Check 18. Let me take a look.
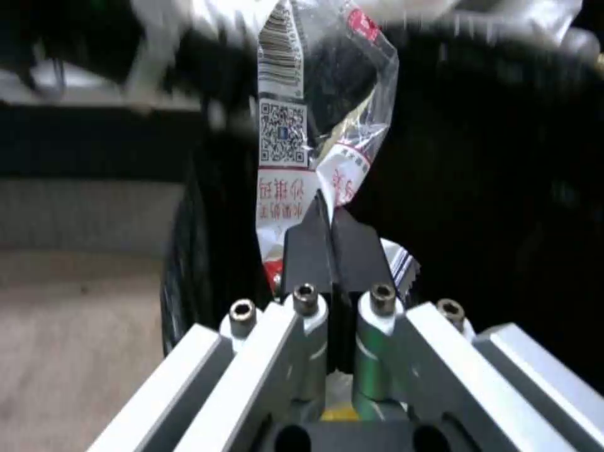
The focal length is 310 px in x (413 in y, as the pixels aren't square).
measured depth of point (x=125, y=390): 45.3 cm.
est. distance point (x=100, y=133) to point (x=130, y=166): 7.2 cm.
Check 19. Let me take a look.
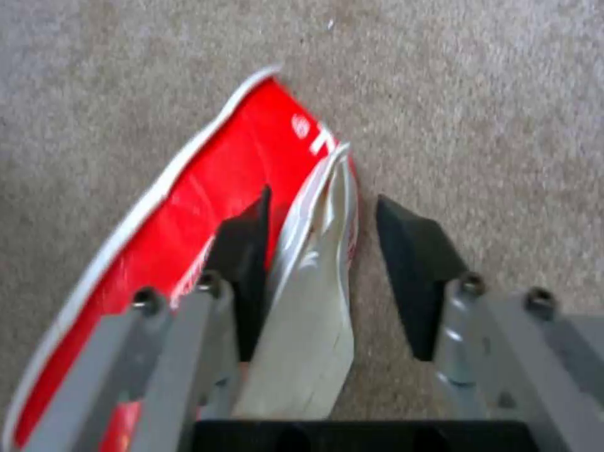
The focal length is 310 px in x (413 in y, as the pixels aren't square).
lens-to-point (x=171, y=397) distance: 5.7 cm.
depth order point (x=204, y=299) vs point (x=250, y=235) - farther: Point (x=250, y=235).
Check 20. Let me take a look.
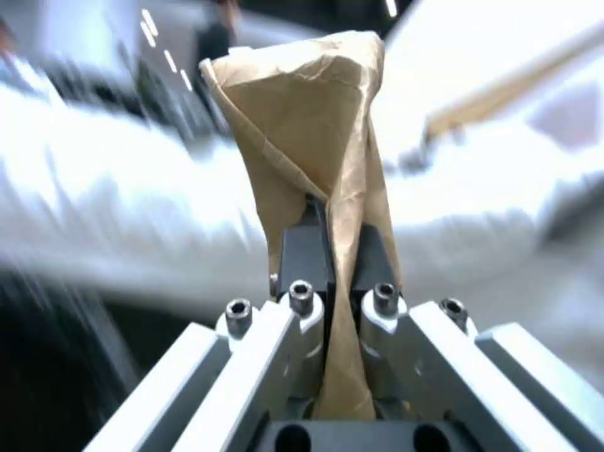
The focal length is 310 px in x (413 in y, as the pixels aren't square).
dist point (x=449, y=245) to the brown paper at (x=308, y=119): 47.4 cm.
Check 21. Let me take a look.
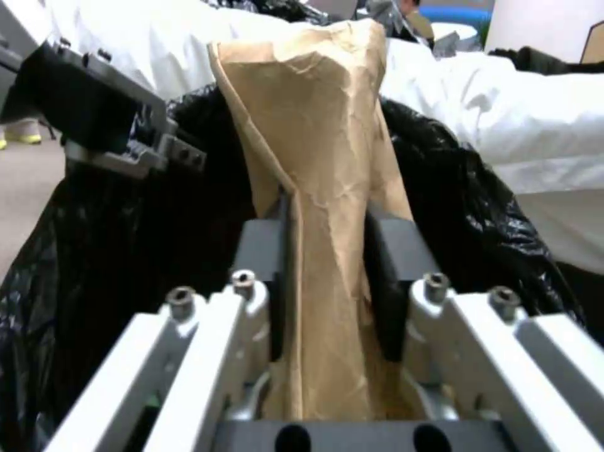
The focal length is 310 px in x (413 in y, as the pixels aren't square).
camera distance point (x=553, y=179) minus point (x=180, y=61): -9.4 cm.
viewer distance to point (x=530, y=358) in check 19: 6.0 cm.
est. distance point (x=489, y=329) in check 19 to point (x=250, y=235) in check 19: 6.8 cm.
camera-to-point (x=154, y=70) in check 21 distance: 56.4 cm.
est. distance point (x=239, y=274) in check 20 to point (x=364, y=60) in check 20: 41.5 cm.
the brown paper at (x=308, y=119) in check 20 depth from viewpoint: 12.9 cm.
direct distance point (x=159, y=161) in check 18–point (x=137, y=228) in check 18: 14.6 cm.
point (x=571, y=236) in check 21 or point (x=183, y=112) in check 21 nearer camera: Point (x=183, y=112) in check 21.
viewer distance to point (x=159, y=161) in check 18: 66.7 cm.
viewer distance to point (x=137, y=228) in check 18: 72.3 cm.
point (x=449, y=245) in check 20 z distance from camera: 52.6 cm.
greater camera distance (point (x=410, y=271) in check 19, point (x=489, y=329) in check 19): Point (x=410, y=271) in check 19.
